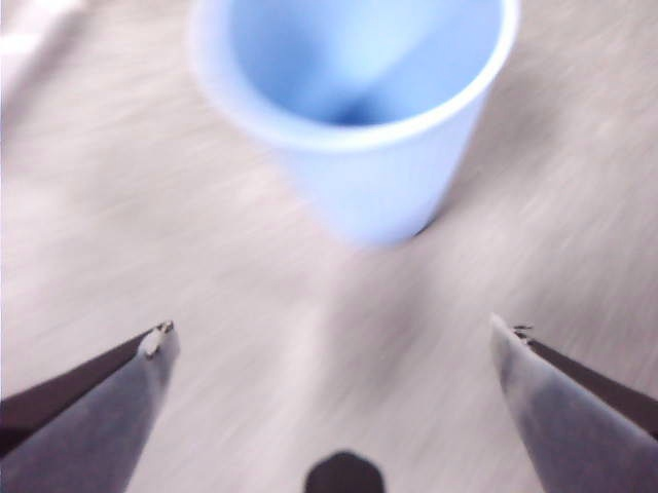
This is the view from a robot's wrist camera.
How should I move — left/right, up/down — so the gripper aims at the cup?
Just 12 millimeters right and 62 millimeters up.

